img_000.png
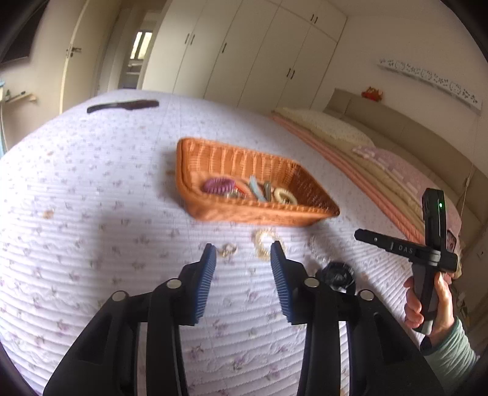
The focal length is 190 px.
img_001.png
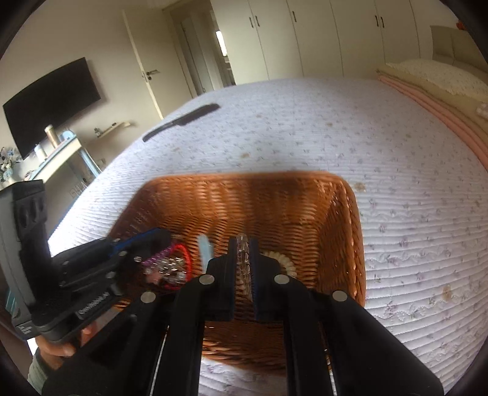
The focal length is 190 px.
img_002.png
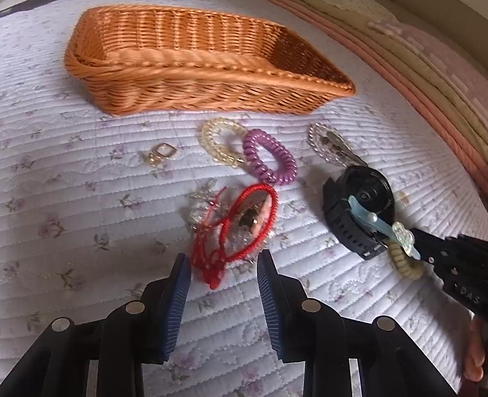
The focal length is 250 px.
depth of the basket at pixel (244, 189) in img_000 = 34.1 cm.
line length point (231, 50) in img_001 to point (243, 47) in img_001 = 13.8 cm.
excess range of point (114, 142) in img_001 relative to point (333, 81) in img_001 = 72.7 cm.
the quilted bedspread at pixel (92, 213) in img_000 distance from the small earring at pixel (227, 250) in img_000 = 19.3 cm.
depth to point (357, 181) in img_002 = 19.7 cm.
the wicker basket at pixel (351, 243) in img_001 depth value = 13.0 cm.
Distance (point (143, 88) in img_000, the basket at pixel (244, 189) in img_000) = 198.7 cm.
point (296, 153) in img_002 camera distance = 23.5 cm.
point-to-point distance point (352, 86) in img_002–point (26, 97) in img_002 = 34.7 cm.
